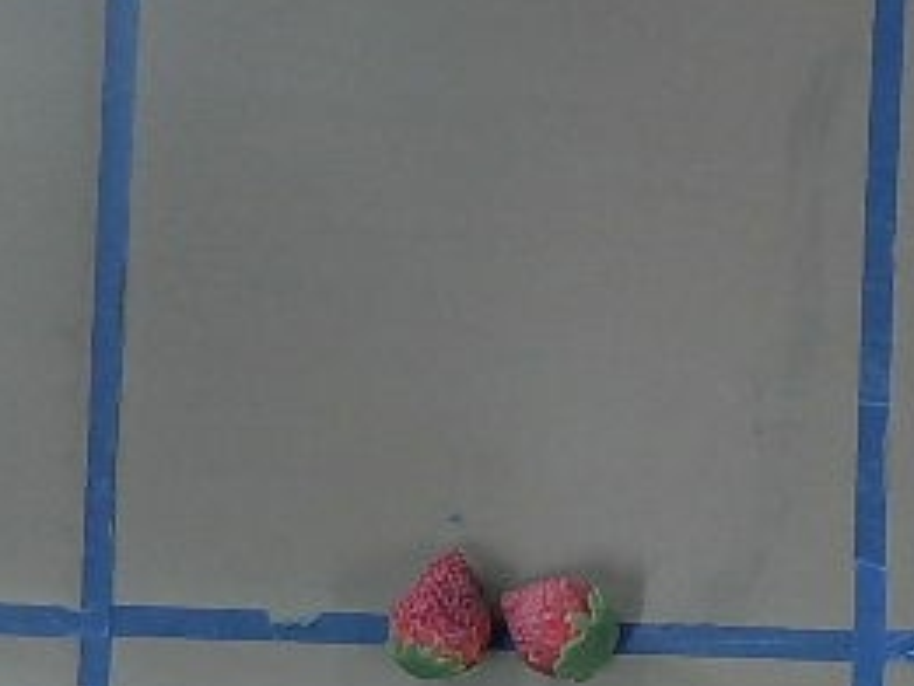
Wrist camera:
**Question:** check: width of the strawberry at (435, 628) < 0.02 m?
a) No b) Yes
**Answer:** a

